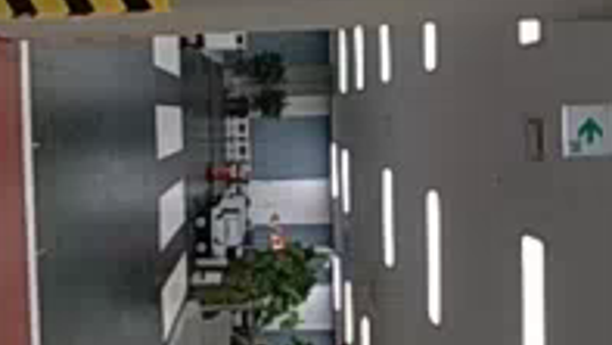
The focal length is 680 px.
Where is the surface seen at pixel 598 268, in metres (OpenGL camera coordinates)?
(1.404, -0.462, -3.510)

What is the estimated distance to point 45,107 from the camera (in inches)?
130.31

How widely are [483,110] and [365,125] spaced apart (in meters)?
3.64

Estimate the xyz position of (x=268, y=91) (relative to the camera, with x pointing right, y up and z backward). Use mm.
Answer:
(-531, 1111, -9173)

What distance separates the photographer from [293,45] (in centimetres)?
920.6

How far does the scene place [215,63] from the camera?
9.06m

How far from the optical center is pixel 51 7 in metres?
2.08

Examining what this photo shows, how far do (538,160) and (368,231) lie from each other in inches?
181.14

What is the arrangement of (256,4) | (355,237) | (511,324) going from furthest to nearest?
(355,237) → (511,324) → (256,4)

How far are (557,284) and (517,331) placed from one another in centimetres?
76.7

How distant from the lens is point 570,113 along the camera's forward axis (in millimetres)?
3126

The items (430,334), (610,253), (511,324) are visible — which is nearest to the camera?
(610,253)

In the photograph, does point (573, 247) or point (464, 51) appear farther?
point (464, 51)

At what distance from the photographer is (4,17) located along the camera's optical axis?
2.10 m

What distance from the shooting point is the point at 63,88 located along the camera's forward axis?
359.2 centimetres

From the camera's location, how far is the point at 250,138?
9.24m

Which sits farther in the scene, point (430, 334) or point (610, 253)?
point (430, 334)

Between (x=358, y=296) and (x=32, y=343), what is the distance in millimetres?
5927

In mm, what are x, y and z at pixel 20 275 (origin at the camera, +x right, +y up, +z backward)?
(-1294, -466, -2933)

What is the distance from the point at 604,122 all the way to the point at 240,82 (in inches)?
254.43

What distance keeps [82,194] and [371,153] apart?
17.148ft

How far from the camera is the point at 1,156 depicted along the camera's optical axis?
8.939 feet

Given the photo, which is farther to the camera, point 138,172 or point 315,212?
point 315,212
